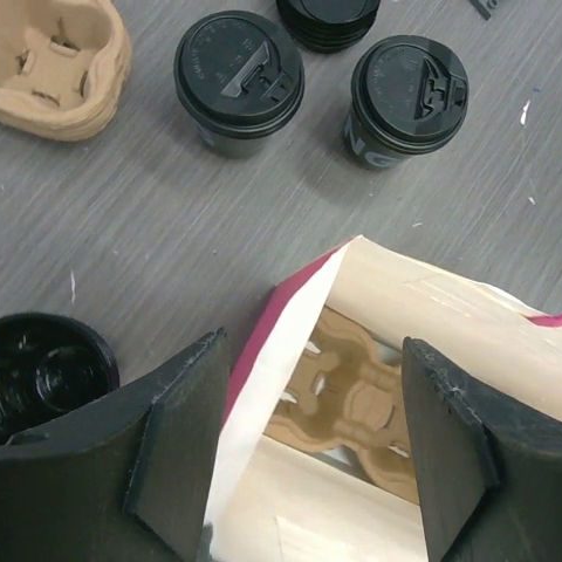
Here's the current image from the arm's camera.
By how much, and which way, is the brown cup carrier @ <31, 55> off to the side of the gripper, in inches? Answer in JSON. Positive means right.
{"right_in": -8.5}

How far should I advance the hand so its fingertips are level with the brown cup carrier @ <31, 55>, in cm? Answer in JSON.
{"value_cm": 28.9}

